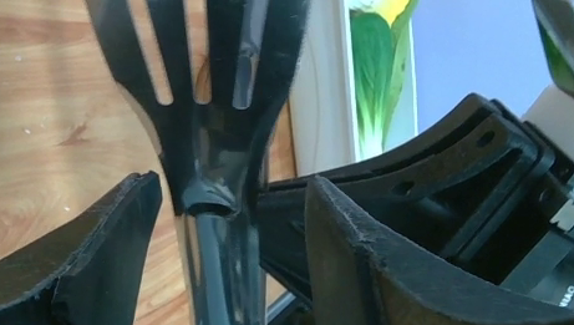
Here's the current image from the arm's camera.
Hey, which is nearer the camera, the spot at pixel column 199, row 110 or the spot at pixel column 291, row 120? Answer in JSON.
Answer:
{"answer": "spot at pixel column 199, row 110"}
How far is the spot at pixel column 296, row 121 from me, looking through this camera (inches)? Answer in JSON.
Answer:
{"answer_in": 23.2}
I want to know how far the spot at pixel column 94, row 97 is from the camera. [inches] Answer in JSON.
Answer:
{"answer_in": 13.0}
In this photo, does the spot at pixel column 40, row 169 lie less than 20 in from the point the shot was taken from? Answer in JSON.
Answer:
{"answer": true}
how far away is the spot at pixel column 82, row 153 from the camera in this shot
[inches] Answer in JSON.
Answer:
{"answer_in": 12.7}
At what distance from the camera does the spot at pixel column 489, row 209 appear (inches)? Answer in JSON.
Answer:
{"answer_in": 7.5}
Estimate the distance that separates the spot at pixel column 291, row 120 and the spot at pixel column 94, row 97. [inches] Answer in JSON.
Answer:
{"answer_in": 11.5}
